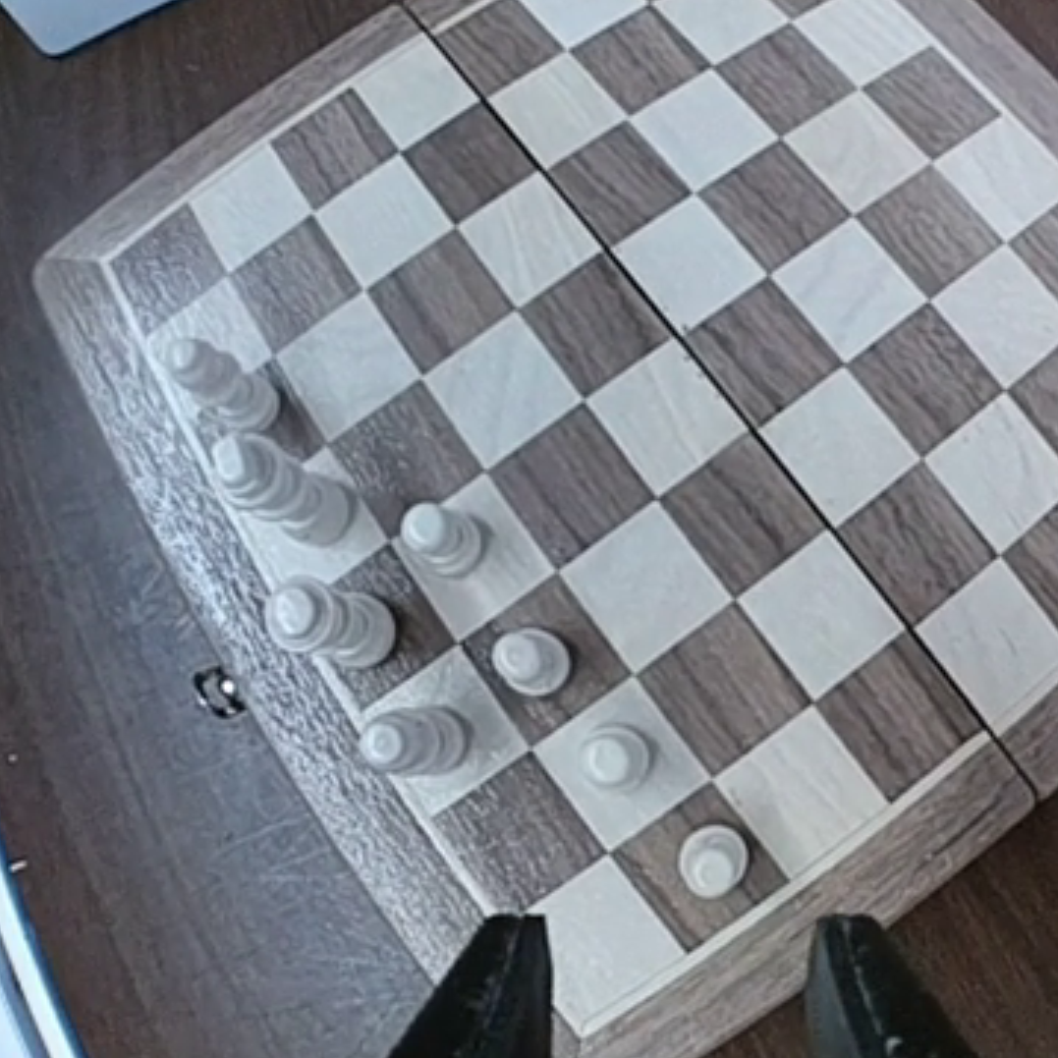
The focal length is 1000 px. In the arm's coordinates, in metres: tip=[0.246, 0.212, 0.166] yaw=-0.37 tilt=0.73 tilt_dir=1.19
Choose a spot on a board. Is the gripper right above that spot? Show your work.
Board: pixel (691, 254)
Going straight down, the gripper lands at: (678, 849)
Error right in the picture ≈ 0.007 m
Error up in the picture ≈ 0.146 m
Picture right, in the arm's axes = (cos(yaw), sin(yaw)) = (cos(-0.37), sin(-0.37)) = (0.932, -0.362)
Picture up, in the arm's axes = (-sin(yaw), cos(yaw)) = (0.362, 0.932)
Move = error right × picture right + error up × picture up = 0.007 × (0.932, -0.362) + 0.146 × (0.362, 0.932) = (0.059, 0.134) m
New position = tip + move = (0.246, 0.212) + (0.059, 0.134) = (0.305, 0.346) m
Distance to move = √(0.059² + 0.134²) = 0.146 m
Lined up (within 0.02 m)? 0.146 ≥ 0.02, so no
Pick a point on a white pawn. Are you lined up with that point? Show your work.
White pawn: pixel (240, 396)
Going straight down, the gripper lands at: (678, 849)
Error right in the picture ≈ -0.106 m
Error up in the picture ≈ 0.106 m
Picture right, in the arm's axes = (cos(yaw), sin(yaw)) = (cos(-0.37), sin(-0.37)) = (0.932, -0.362)
Picture up, in the arm's axes = (-sin(yaw), cos(yaw)) = (0.362, 0.932)
Move = error right × picture right + error up × picture up = -0.106 × (0.932, -0.362) + 0.106 × (0.362, 0.932) = (-0.060, 0.137) m
New position = tip + move = (0.246, 0.212) + (-0.060, 0.137) = (0.186, 0.349) m
Distance to move = √((-0.060)² + 0.137²) = 0.150 m
Lined up (within 0.02 m)? 0.150 ≥ 0.02, so no
